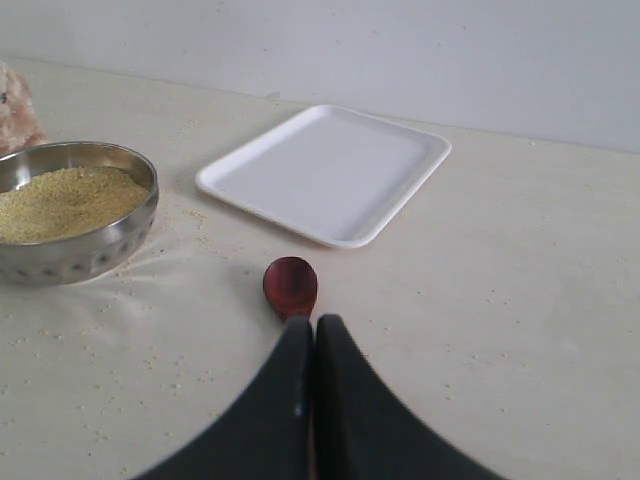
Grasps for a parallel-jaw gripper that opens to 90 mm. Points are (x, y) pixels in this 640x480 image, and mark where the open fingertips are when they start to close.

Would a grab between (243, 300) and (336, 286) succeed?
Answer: Yes

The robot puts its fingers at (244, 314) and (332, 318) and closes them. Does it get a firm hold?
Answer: No

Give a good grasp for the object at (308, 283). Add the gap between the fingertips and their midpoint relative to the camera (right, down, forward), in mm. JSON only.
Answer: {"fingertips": [[248, 288], [331, 291]], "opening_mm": 64, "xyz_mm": [-22, 55, 379]}

